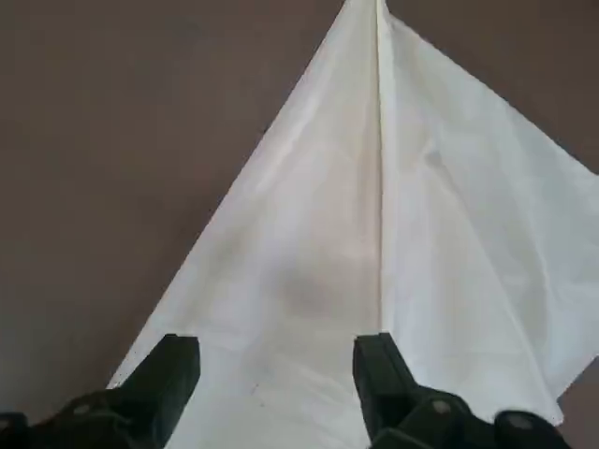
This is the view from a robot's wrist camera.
Along the camera's viewing axis, point (496,21) is 0.348 m out.
The depth of point (7,266) is 0.347 m.
Point (401,333) lies at roughly 0.388 m from the camera.
Straight-line distance, point (6,136) to point (135,216): 0.134 m.
The camera is separated from point (551,100) by 0.363 m.
The camera sees point (135,216) at a depth of 0.350 m.
